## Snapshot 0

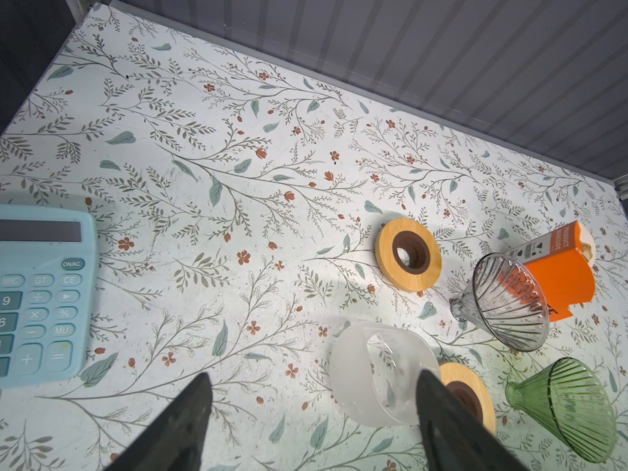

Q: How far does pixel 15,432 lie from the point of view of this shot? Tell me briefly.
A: About 221 millimeters from the camera.
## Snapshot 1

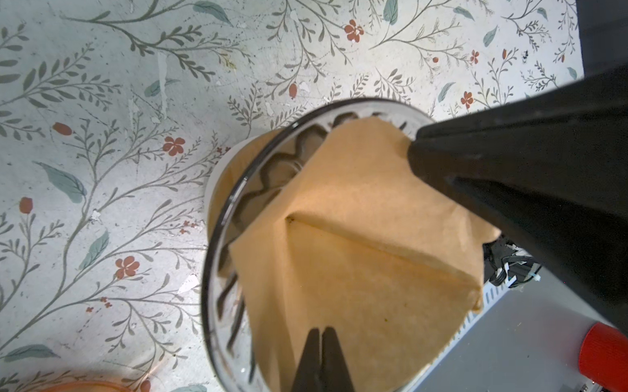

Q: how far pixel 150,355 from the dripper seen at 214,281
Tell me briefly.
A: Looks like 199 millimeters.
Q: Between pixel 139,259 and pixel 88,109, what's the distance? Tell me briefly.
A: Best guess: 101 millimeters.
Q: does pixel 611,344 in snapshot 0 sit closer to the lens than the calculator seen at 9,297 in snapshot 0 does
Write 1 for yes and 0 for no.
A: 0
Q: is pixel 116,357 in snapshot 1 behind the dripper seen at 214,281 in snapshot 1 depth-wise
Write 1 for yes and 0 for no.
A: 1
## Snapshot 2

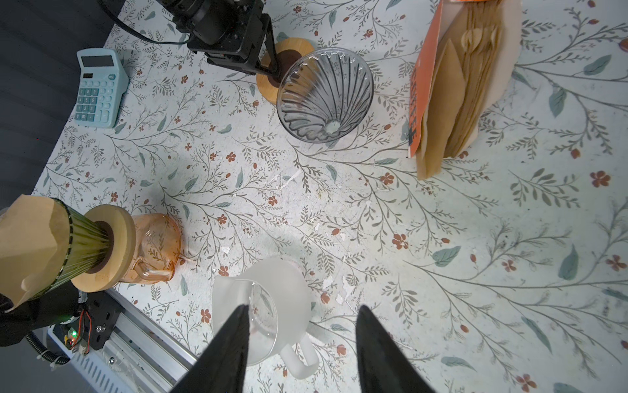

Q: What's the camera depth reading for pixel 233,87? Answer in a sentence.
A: It's roughly 390 millimeters from the lens.
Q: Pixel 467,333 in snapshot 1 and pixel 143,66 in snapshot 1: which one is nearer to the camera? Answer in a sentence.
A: I'd say pixel 143,66 in snapshot 1.
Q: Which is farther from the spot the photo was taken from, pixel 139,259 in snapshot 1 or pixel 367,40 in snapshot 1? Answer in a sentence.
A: My answer is pixel 367,40 in snapshot 1.
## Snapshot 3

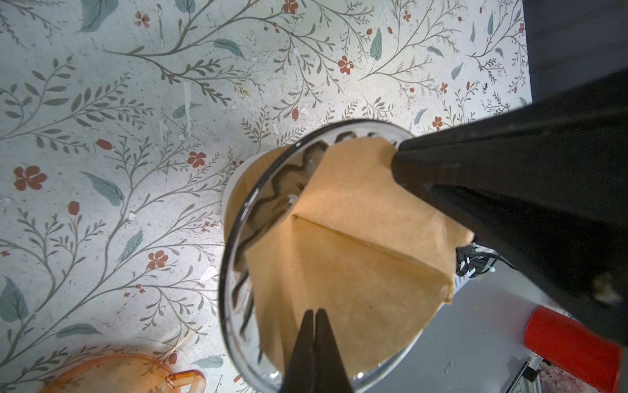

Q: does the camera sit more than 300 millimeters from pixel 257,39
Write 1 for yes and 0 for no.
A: 0
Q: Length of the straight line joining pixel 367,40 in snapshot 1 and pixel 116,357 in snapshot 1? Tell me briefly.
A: Around 319 millimeters, point to point.
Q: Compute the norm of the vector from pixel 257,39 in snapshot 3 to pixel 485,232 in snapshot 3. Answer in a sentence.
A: They're about 224 millimeters apart.
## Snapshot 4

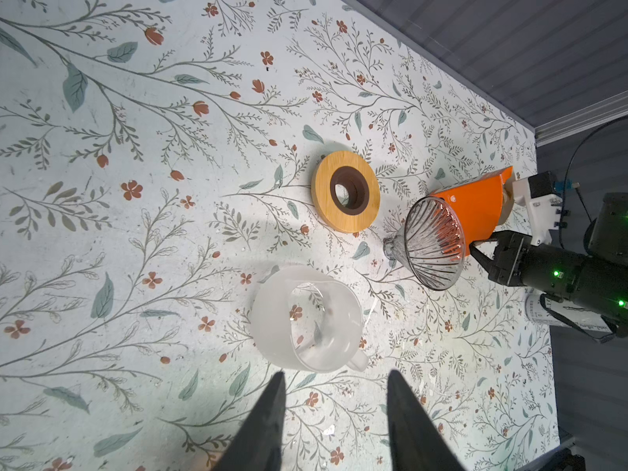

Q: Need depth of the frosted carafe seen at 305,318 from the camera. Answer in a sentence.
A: That's 317 millimeters.
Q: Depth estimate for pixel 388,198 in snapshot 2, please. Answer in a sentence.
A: That's 285 millimeters.
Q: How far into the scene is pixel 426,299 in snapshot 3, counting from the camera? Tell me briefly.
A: Approximately 116 millimeters.
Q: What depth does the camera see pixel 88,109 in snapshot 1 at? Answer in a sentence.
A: It's 179 millimeters away.
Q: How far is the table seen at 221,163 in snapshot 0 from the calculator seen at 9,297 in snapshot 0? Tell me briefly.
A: roughly 241 millimeters
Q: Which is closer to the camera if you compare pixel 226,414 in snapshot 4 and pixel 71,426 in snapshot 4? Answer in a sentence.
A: It's pixel 71,426 in snapshot 4.
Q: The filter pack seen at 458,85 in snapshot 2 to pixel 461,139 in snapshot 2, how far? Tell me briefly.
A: About 66 millimeters, straight-line.
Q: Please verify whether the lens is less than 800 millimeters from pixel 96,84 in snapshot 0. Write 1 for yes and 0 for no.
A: 1
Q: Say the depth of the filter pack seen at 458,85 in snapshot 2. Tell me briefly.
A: 200 millimeters from the camera.
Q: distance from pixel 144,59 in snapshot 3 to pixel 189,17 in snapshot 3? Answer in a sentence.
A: That's roughly 49 millimeters.
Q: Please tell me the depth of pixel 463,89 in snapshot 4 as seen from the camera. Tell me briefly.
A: Depth: 525 millimeters.
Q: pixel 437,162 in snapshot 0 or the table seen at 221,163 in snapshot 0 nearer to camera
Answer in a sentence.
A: It's the table seen at 221,163 in snapshot 0.
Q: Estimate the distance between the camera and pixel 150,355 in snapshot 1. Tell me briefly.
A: Approximately 217 millimeters.
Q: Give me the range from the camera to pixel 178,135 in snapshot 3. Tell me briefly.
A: 186 millimeters from the camera.
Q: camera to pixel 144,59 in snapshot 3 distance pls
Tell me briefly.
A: 171 millimeters from the camera.
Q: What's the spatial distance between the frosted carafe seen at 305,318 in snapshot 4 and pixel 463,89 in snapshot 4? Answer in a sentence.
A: I'd say 536 millimeters.
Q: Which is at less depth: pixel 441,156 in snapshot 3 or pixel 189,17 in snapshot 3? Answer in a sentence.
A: The closer one is pixel 441,156 in snapshot 3.
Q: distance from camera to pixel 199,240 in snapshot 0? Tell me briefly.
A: Roughly 319 millimeters from the viewpoint.
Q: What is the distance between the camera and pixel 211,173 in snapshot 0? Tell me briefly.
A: Estimated at 354 millimeters.
